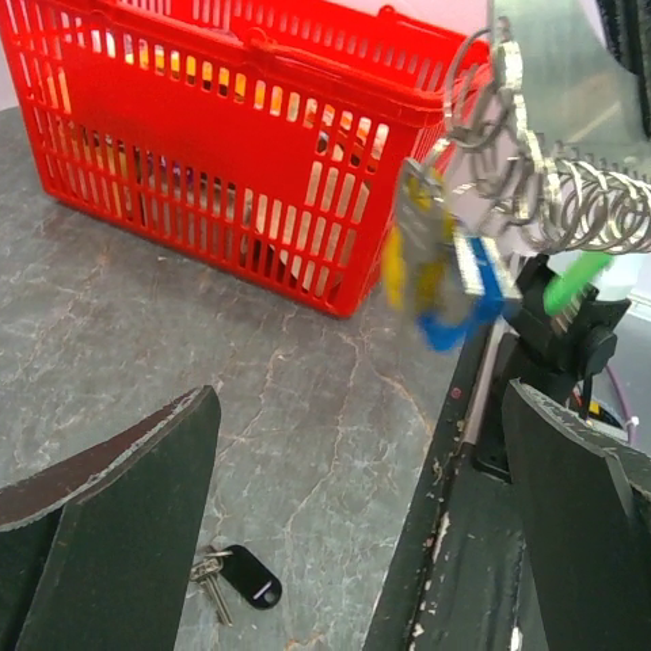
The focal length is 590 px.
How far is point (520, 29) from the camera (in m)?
0.111
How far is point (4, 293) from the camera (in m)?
0.515
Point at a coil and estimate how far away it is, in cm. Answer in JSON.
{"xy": [581, 206], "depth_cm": 14.2}
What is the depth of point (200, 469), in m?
0.131
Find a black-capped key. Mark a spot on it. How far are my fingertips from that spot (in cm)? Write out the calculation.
Where the fingertips would meet: pixel (361, 400), depth ≈ 14.9 cm
Black-capped key: pixel (246, 573), depth ≈ 36.1 cm
Ahead = object depth - fingertip depth = 36.1 - 14.9 = 21.2 cm
Right of the fingertips ≈ -7.4 cm
Down from the fingertips ≈ 13.4 cm
Total distance = √(ahead² + right² + down²) = √(21.2² + (-7.4)² + 13.4²) = 26.1 cm
